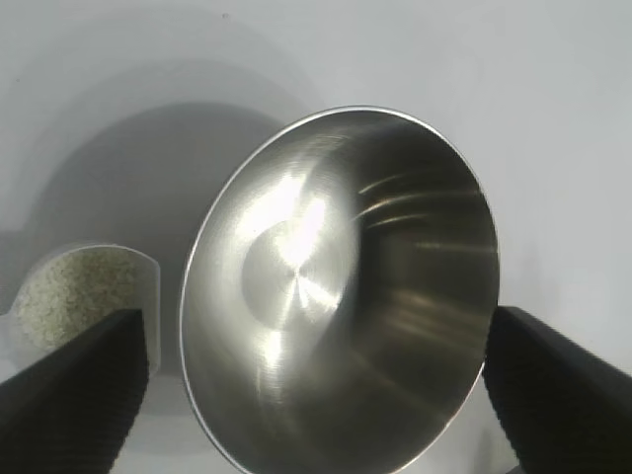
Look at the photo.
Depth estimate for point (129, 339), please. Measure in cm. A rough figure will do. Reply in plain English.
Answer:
The camera sees point (129, 339) at a depth of 11 centimetres.
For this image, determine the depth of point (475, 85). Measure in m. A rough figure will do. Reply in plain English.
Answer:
In camera coordinates, point (475, 85) has a depth of 0.42 metres.
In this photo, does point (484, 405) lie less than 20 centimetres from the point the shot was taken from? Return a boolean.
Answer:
false
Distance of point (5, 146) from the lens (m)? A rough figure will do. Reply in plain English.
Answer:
The distance between the lens and point (5, 146) is 0.28 metres.
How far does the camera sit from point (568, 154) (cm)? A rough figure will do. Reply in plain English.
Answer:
Point (568, 154) appears at a camera distance of 48 centimetres.
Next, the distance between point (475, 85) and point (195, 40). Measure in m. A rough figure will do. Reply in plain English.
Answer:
distance from point (475, 85) to point (195, 40) is roughly 0.23 metres
